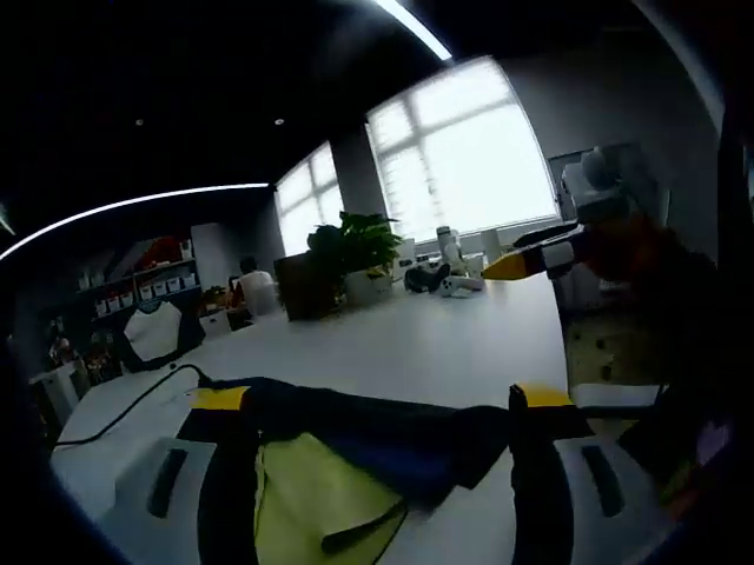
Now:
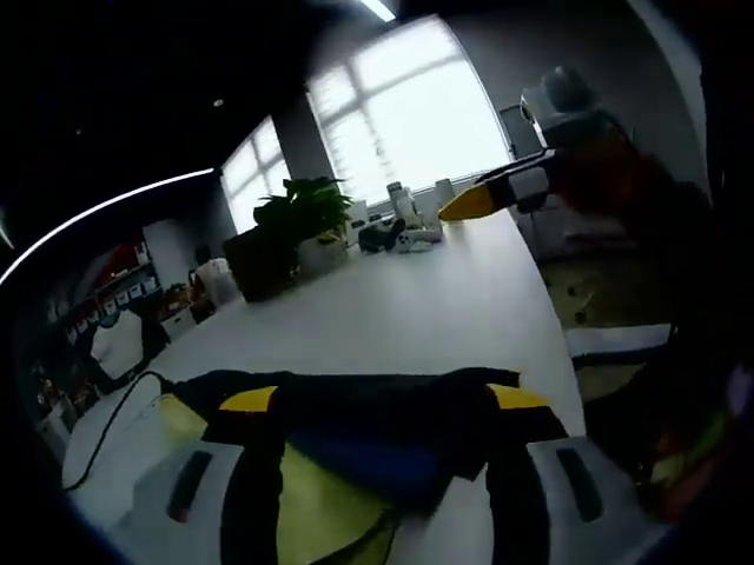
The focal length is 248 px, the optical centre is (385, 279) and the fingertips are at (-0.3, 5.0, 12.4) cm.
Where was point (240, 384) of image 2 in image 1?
[280, 393]
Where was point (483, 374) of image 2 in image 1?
[497, 410]
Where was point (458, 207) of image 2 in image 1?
[497, 269]
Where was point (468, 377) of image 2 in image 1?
[483, 413]
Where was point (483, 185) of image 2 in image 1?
[520, 253]
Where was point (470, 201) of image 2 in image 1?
[508, 265]
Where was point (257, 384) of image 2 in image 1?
[297, 395]
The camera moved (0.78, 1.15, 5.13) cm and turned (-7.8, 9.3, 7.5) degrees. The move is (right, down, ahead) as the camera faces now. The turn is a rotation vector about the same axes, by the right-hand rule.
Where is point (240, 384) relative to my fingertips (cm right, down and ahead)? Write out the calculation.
Match in image 1: (280, 393)
Lens distortion: too large to triangulate
Estimated depth ≈ 26.2 cm
Right of the camera ≈ -18.9 cm
Down from the camera ≈ 13.7 cm
Offset = (right, down, depth) − fingertips = (-18.9, 13.7, 26.2) − (-0.3, 5.0, 12.4) = (-18.6, 8.7, 13.8) cm
Between the fingers? no
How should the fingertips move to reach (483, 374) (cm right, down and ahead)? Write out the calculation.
Match in image 1: (497, 410)
Lens distortion: too large to triangulate
Estimated depth ≈ 16.8 cm
Right of the camera ≈ 7.4 cm
Down from the camera ≈ 7.2 cm
Offset = (right, down, depth) − fingertips = (7.4, 7.2, 16.8) − (-0.3, 5.0, 12.4) = (7.7, 2.2, 4.4) cm
Between the fingers? no
